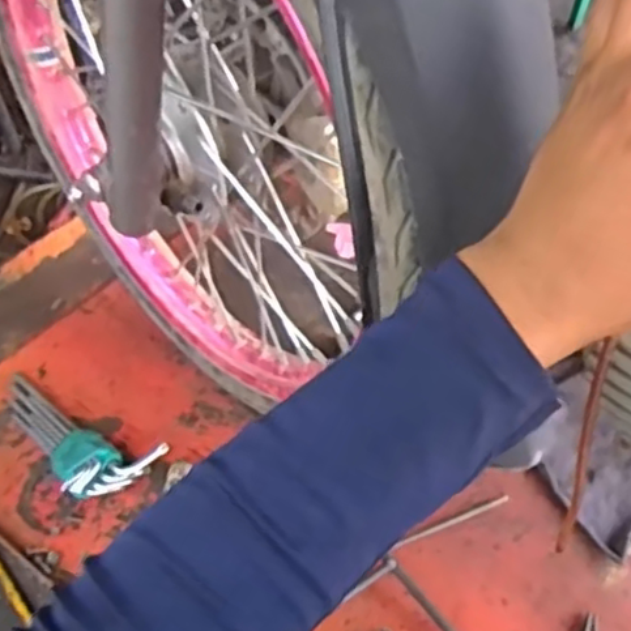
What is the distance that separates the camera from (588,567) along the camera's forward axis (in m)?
0.63

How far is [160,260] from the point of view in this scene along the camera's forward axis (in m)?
0.85

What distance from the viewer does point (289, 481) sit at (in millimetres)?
314

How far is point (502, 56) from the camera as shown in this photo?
0.39 metres

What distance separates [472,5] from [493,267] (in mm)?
140

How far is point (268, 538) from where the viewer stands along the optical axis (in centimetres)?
31.4

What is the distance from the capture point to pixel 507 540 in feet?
2.18

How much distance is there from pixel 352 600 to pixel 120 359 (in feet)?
1.21

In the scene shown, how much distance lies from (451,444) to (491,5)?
0.20 meters

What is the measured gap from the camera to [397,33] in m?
0.37

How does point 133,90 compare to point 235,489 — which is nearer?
point 235,489

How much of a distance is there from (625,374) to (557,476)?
372mm

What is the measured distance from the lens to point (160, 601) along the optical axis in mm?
311

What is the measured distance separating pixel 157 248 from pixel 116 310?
0.372 feet

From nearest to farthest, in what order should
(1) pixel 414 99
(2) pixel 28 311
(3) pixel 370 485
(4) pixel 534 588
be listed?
(3) pixel 370 485 → (1) pixel 414 99 → (4) pixel 534 588 → (2) pixel 28 311

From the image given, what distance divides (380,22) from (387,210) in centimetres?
11.6

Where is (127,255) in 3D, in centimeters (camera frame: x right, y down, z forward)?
(-18.7, -5.8, 84.4)

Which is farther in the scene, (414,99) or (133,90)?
(133,90)

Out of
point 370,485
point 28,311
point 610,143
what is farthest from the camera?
point 28,311

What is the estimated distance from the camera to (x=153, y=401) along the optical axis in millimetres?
827

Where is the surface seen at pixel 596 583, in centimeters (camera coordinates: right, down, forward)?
(22.3, 21.2, 62.6)

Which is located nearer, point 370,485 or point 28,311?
point 370,485

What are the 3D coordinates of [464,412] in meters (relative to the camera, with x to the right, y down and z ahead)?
(0.054, 0.035, 0.297)
